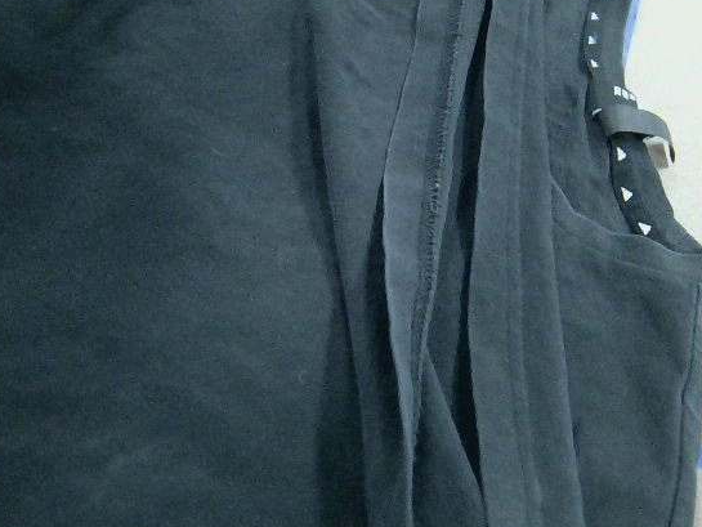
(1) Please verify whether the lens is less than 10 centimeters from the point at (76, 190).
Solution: No
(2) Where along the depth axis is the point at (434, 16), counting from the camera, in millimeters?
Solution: ~294 millimeters
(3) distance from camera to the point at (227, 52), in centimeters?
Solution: ~25.1 centimeters
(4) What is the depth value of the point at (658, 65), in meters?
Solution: ~0.337 meters
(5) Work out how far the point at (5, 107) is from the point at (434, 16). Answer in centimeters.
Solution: ~19.3 centimeters
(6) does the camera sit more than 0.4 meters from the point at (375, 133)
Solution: No
